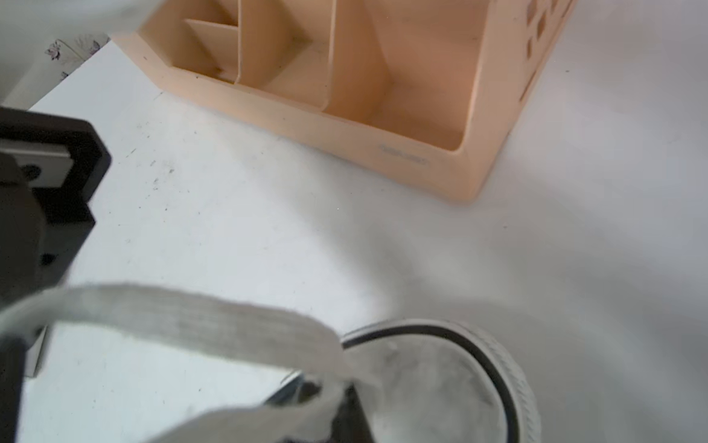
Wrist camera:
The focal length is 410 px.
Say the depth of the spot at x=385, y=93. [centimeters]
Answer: 25.6cm
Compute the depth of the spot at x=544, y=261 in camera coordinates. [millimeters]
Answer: 194mm
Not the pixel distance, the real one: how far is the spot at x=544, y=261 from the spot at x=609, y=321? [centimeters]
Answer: 3.1cm
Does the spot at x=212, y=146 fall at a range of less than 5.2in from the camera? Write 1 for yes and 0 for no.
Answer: 0
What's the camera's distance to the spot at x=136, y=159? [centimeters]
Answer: 33.5cm
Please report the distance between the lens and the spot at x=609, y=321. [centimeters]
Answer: 17.7cm
